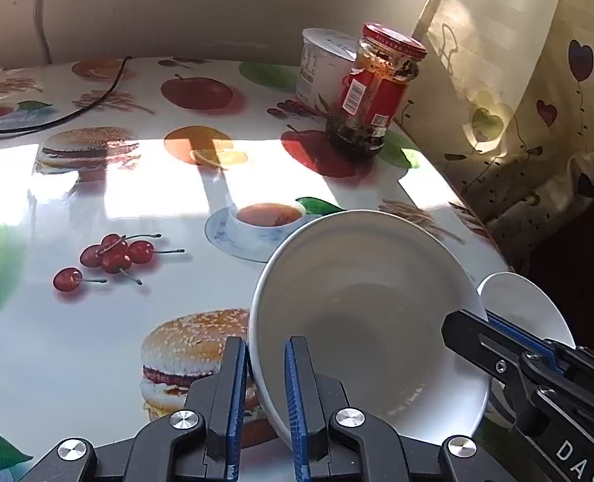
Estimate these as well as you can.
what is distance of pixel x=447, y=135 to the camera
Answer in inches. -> 19.7 in.
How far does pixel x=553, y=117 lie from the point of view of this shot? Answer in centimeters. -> 49.8 cm.
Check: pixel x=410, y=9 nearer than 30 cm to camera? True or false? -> False.
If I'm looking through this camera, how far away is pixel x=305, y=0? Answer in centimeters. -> 45.3 cm.
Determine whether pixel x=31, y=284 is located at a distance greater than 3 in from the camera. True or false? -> True.
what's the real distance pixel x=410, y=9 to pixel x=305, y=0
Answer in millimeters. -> 192 mm.
